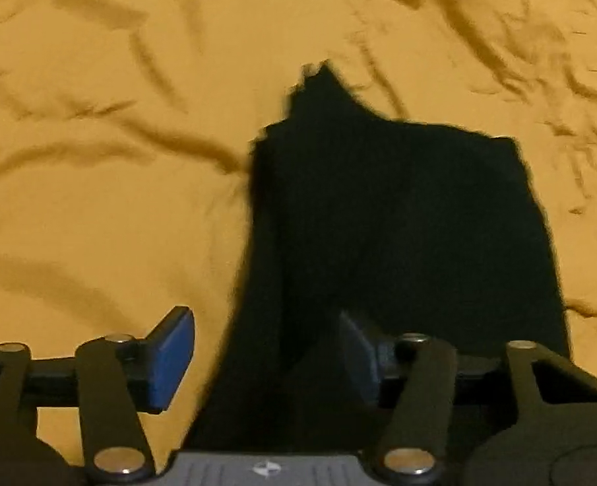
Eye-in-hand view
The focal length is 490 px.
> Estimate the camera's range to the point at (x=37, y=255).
22.3 cm
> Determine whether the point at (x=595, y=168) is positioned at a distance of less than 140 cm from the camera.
yes
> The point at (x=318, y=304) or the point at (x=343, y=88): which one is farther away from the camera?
the point at (x=343, y=88)
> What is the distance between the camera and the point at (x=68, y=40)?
32.9 cm
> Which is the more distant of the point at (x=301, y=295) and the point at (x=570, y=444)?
the point at (x=301, y=295)
